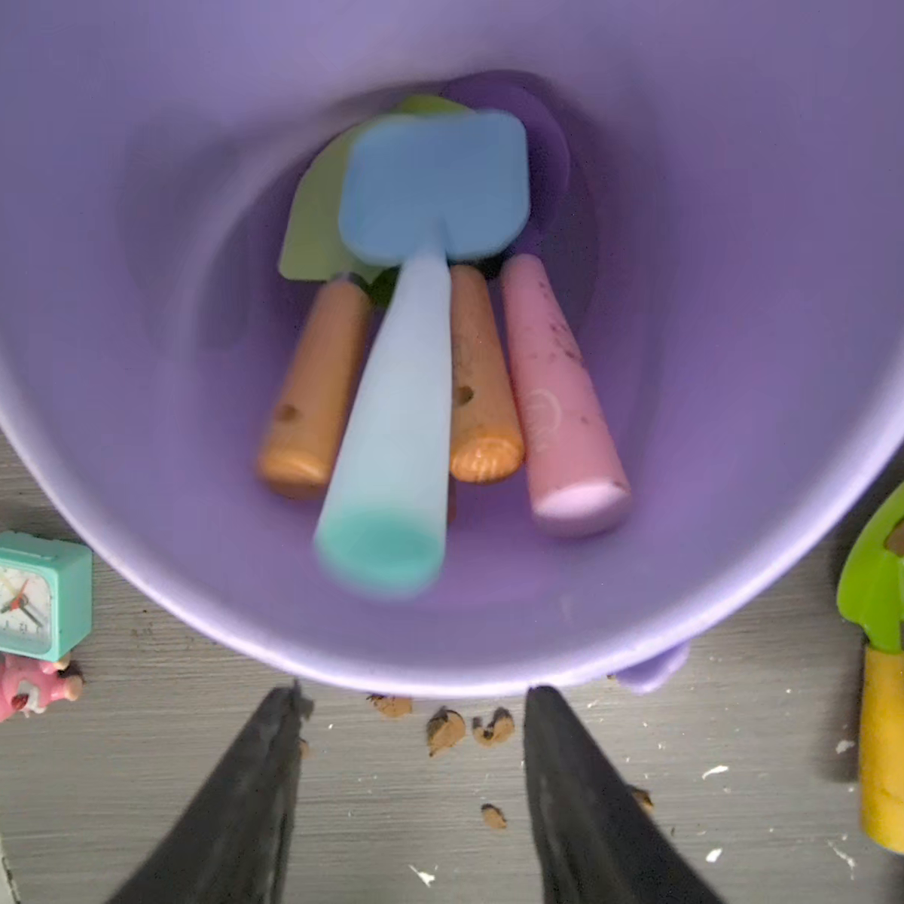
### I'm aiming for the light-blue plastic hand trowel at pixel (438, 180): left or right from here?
Right.

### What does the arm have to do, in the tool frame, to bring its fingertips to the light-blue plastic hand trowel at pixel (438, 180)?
Right by 1.1 centimetres; up by 8.3 centimetres; forward by 11.6 centimetres.

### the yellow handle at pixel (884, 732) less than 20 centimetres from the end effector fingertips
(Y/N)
N.

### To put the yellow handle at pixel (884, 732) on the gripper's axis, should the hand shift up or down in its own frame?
Down.

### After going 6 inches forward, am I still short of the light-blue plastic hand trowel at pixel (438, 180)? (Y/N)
N.

